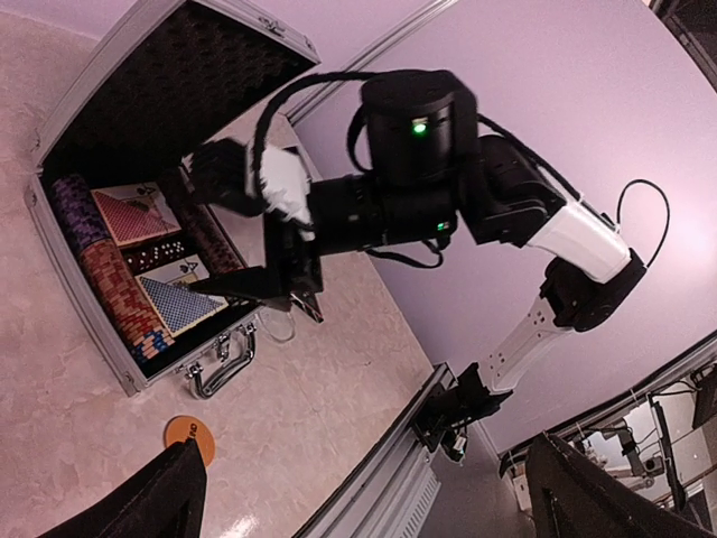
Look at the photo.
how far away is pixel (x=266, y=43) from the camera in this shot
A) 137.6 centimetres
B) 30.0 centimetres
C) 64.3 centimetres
B
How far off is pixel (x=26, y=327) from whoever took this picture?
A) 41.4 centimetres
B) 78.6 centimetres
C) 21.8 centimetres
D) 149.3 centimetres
C
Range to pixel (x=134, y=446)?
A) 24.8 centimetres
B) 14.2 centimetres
A
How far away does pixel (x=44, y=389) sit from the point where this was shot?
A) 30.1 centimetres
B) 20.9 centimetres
B
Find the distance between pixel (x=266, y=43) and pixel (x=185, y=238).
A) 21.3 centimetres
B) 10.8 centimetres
A
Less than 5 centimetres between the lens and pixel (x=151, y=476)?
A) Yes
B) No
B
